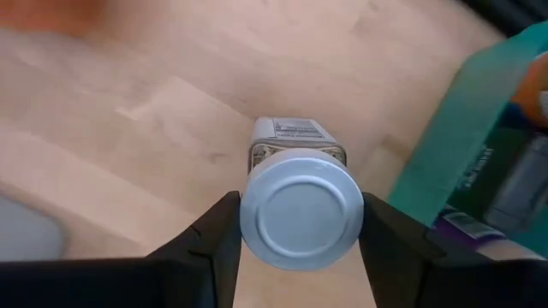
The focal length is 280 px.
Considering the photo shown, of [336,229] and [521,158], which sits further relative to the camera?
[521,158]

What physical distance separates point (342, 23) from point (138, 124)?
6.79 inches

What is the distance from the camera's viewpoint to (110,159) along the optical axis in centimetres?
21.6

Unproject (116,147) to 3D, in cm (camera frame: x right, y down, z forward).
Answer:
(-12.4, -0.6, 21.5)

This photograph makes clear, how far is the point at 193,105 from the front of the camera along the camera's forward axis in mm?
211

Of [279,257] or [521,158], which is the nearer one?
[279,257]

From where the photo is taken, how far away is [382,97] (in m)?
0.22

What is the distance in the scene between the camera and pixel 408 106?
221 millimetres

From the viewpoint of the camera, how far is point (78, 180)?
21.8 cm

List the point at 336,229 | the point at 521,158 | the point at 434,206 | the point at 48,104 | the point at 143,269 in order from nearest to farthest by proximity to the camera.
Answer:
the point at 143,269 → the point at 336,229 → the point at 521,158 → the point at 434,206 → the point at 48,104

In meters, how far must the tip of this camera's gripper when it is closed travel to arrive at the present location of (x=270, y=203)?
0.02

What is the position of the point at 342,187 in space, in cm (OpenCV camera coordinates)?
(2.3, 1.1, 9.4)

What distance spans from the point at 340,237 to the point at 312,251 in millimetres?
11

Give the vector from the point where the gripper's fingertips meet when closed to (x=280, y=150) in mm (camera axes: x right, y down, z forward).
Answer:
(-9, -21, 6)

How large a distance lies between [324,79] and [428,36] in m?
0.09

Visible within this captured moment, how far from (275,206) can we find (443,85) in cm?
19.8

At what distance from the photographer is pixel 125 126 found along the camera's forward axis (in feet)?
0.69

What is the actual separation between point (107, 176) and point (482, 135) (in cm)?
26.6

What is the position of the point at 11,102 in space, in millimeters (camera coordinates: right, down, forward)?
(-195, -39, 202)

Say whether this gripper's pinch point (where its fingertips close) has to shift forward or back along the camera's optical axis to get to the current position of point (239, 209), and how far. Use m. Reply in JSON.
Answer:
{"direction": "back", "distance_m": 0.018}

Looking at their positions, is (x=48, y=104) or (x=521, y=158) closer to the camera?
(x=521, y=158)

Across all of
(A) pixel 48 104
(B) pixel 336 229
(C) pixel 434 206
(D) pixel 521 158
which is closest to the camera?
(B) pixel 336 229

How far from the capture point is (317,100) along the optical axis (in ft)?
0.71

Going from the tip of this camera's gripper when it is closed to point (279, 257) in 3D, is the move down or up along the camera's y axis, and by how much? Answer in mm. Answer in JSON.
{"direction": "down", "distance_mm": 17}

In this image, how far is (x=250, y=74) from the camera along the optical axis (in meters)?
0.21

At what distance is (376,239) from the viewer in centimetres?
8.3

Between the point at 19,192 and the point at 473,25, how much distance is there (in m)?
0.38
